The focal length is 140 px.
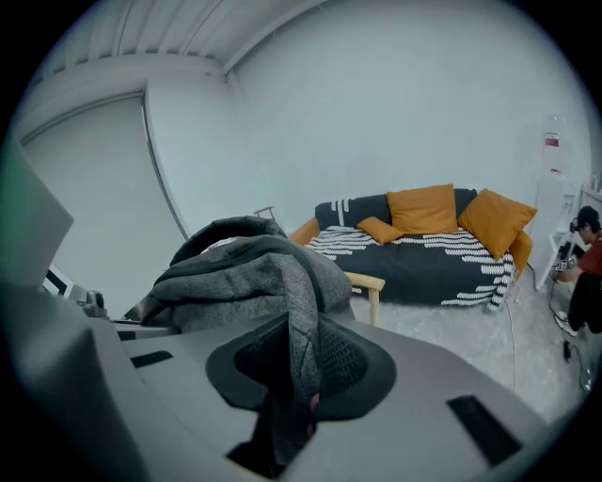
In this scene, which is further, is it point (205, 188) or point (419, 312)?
point (205, 188)

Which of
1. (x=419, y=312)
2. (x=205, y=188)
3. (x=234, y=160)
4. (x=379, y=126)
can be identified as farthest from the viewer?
(x=234, y=160)

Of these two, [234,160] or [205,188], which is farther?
[234,160]

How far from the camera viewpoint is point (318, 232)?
66.49 inches

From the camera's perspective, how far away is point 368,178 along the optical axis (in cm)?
133.0

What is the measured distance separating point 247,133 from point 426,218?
243.1 cm

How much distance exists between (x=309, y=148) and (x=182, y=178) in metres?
1.411

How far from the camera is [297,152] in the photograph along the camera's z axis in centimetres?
155.8

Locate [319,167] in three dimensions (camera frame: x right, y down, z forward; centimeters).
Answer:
(19.2, -85.9, 152.8)

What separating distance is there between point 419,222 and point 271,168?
6.092 ft

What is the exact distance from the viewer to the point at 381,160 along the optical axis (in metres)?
1.184

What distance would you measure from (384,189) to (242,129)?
2.047m

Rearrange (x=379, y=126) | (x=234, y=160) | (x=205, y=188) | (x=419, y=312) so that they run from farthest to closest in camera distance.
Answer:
(x=234, y=160) > (x=205, y=188) > (x=379, y=126) > (x=419, y=312)

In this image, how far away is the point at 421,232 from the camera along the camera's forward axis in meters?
0.995

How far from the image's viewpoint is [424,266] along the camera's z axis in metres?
0.729

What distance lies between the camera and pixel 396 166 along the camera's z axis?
1136 mm

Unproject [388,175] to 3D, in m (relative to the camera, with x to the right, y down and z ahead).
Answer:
(0.851, -0.653, 1.212)

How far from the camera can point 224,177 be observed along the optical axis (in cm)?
150.9

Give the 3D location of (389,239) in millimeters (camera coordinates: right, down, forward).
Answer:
(703, -17, 1048)

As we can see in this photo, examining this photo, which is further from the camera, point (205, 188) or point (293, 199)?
point (293, 199)

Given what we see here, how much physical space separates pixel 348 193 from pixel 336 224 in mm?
378

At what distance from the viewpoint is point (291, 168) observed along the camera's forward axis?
1.705 metres

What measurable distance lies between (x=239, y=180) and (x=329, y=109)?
4.425 ft
